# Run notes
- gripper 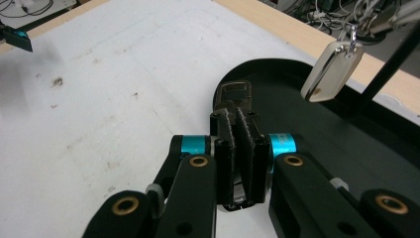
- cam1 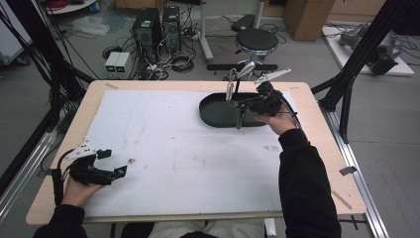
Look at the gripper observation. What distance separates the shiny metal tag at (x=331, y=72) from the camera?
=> About 20.0 centimetres from the camera.
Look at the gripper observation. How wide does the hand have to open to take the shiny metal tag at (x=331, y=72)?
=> I'd put it at 3.4 centimetres.
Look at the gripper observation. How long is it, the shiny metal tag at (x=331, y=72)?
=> My estimate is 6.8 centimetres.
